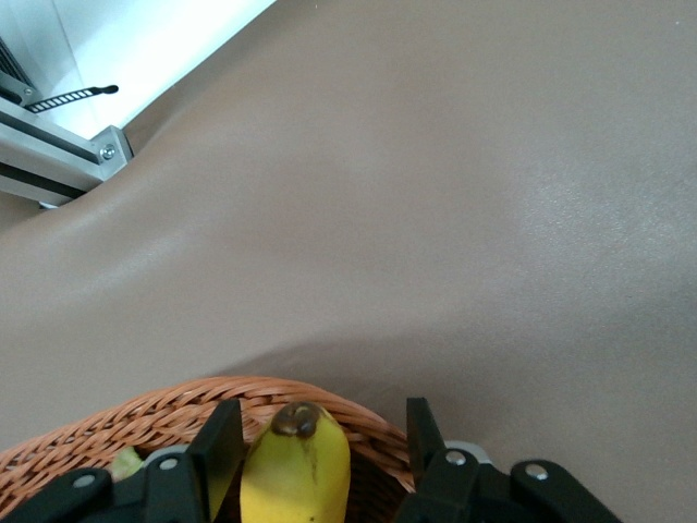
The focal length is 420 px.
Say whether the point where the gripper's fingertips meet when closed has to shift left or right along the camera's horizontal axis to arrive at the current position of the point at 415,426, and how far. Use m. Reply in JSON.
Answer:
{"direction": "right", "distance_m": 0.032}

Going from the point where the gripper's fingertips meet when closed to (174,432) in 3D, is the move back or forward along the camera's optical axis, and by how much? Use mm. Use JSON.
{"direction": "forward", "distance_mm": 35}

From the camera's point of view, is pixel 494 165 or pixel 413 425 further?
pixel 494 165

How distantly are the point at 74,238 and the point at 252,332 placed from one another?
0.150 metres

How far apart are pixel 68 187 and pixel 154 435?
0.601 feet

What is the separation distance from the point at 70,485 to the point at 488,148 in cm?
22.7

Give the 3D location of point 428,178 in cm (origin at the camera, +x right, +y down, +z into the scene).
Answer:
(4.4, -4.8, 23.9)

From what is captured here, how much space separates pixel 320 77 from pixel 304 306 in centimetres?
14.6

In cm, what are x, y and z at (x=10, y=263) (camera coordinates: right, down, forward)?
(-24.8, 0.0, 30.4)

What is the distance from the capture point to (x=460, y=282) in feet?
0.741

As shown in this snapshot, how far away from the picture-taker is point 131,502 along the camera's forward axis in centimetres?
10.4

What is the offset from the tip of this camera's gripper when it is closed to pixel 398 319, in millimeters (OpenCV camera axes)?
(37, -29, 69)

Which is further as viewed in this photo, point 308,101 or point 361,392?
point 308,101

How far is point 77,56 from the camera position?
0.345 m

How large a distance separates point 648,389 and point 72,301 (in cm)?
34.7

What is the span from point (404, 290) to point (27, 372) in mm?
273

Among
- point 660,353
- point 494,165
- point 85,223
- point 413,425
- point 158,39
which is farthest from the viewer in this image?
point 158,39

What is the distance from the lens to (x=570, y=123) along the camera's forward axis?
222mm

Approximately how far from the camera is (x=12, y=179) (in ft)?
0.832

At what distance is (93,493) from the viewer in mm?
100

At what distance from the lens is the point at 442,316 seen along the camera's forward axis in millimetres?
226

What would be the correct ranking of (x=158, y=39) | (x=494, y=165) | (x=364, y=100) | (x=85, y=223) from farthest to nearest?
1. (x=158, y=39)
2. (x=85, y=223)
3. (x=364, y=100)
4. (x=494, y=165)

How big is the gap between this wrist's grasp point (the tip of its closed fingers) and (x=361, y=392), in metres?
0.071

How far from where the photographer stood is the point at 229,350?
258mm

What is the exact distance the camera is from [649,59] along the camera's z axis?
0.706 feet

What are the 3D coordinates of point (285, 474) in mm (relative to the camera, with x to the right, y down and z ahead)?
(-20, 64, 127)

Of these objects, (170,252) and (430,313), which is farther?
(170,252)
